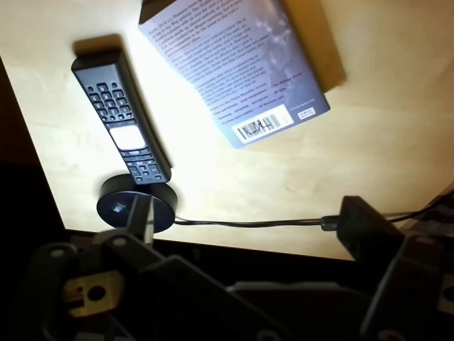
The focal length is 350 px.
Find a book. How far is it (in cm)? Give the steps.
Position in the image: (237, 71)
Opposite edges: (191, 85), (294, 35)
Apparent span = √((294 - 191)² + (85 - 35)²) = 114 px
Actual span ≈ 9.3 cm
Distance = focal length · actual span / apparent span = 350 · 9.3 / 114 = 28.6 cm
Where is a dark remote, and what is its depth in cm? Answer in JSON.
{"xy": [124, 119], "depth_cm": 36.7}
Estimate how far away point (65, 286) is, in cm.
9.7
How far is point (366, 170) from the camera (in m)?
0.43
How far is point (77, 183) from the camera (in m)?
0.51
